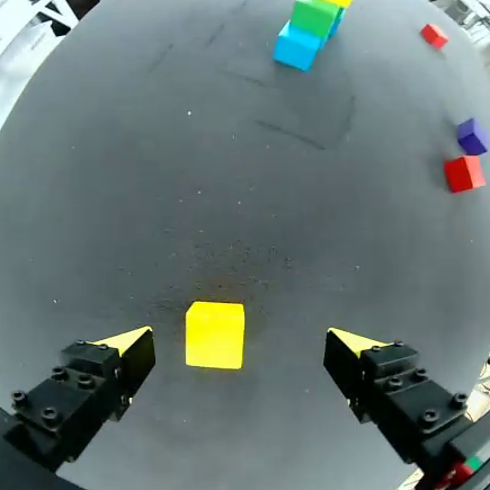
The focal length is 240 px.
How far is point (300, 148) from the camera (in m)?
0.147
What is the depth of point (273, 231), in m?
0.145
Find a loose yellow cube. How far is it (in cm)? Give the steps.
Position in the image: (213, 335)
Edges: (185, 334), (244, 337)
Size in the image = sqrt((244 - 185)^2 + (337 - 334)^2) = 59 px
Actual size ≈ 3.0 cm
Distance from the camera = focal length * actual size / size in the image = 240 * 3.0 / 59 = 12.2 cm
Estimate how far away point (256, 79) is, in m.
0.149
